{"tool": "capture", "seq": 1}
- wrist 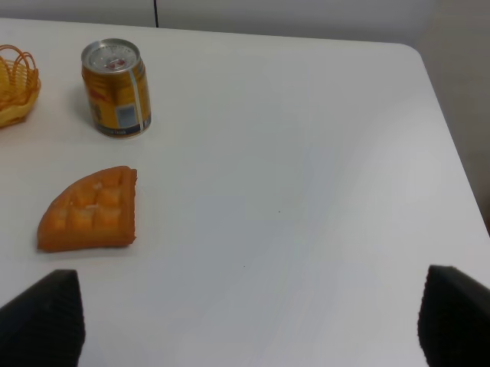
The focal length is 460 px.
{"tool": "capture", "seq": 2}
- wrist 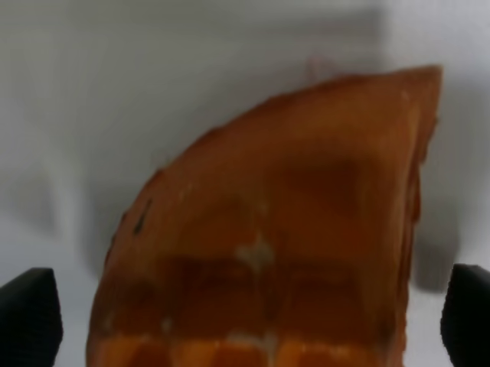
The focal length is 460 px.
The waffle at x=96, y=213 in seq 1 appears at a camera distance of 16.6 inches.
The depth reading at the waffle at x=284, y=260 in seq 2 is 3.7 inches.
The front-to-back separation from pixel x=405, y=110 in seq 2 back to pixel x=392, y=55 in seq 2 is 0.8 inches.
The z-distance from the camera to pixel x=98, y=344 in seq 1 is 14.9 inches.
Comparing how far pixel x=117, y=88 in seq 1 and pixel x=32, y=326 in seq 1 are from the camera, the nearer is pixel x=32, y=326 in seq 1.
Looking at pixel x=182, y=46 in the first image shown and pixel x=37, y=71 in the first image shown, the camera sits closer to pixel x=37, y=71 in the first image shown.
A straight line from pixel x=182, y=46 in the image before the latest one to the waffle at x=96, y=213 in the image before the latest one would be 12.4 inches long.
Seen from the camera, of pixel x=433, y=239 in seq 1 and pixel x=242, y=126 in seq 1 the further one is pixel x=242, y=126 in seq 1.
